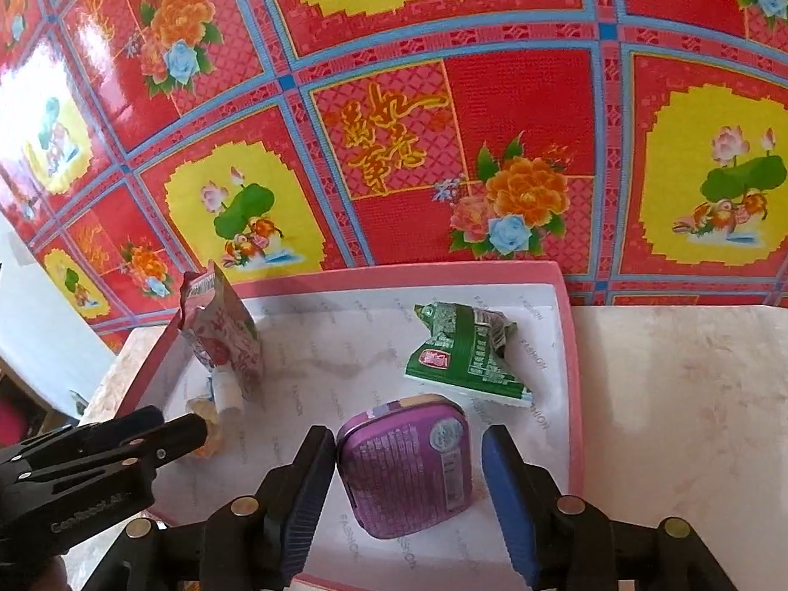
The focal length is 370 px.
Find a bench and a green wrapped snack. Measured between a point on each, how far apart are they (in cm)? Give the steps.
Bench: pixel (714, 447), depth: about 12.8 cm
Green wrapped snack: pixel (465, 350), depth: about 15.9 cm
Offset across the image: about 12.9 cm
Depth offset = 15.9 - 12.8 = 3.1 cm
Total distance = sqrt(offset across the image^2 + depth offset^2) = sqrt(12.9^2 + 3.1^2) = 13.3 cm
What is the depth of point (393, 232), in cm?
20.6
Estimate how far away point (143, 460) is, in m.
0.119
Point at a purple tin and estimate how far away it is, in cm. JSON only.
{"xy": [407, 468], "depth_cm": 11.9}
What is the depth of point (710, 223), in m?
0.149
